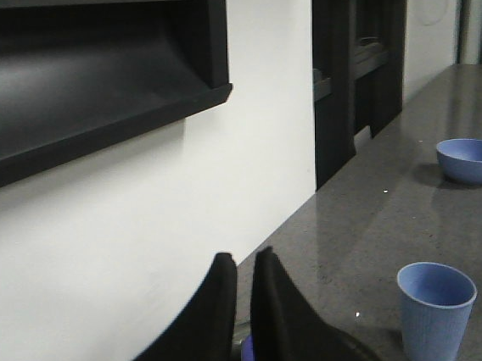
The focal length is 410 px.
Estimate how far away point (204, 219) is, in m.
0.604
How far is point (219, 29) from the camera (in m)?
0.457
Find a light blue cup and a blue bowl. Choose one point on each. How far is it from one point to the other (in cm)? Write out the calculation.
Light blue cup: at (439, 294), depth ≈ 50.1 cm
Blue bowl: at (456, 154), depth ≈ 97.1 cm
Offset in the image plane ≈ 31.0 cm
Depth offset = 97.1 − 50.1 = 47.0 cm
Distance = √(offset in the image plane² + depth offset²) = √(31.0² + 47.0²) = 56.3 cm
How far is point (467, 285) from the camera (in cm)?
47.1
